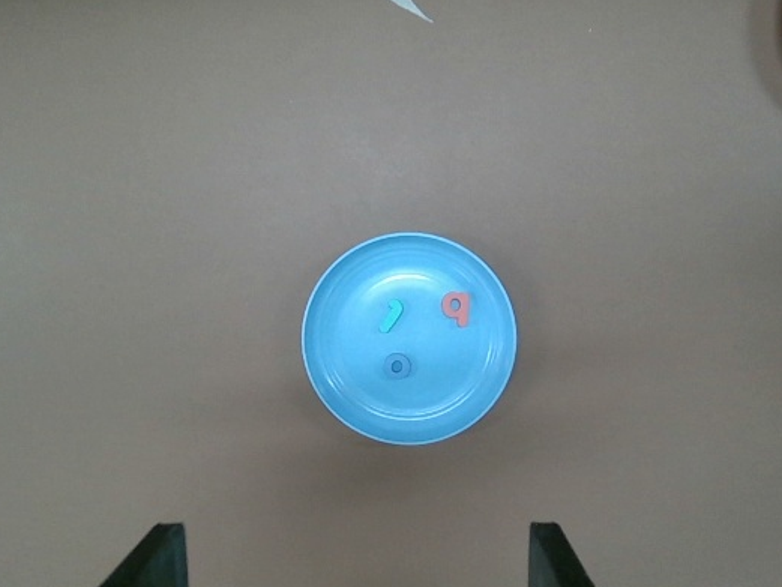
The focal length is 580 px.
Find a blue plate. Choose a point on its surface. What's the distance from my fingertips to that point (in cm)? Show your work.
Where the fingertips would meet: at (359, 535), depth ≈ 16.4 cm
Blue plate: at (410, 317), depth ≈ 54.9 cm
Forward = object depth − fingertip depth = 54.9 − 16.4 = 38.5 cm
Right of the fingertips ≈ 2.4 cm
Down from the fingertips ≈ -6.1 cm
Distance = √(forward² + right² + down²) = √(38.5² + 2.4² + (-6.1)²) = 39.1 cm
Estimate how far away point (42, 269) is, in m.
0.55
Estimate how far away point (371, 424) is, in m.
0.55
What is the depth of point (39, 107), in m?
0.54
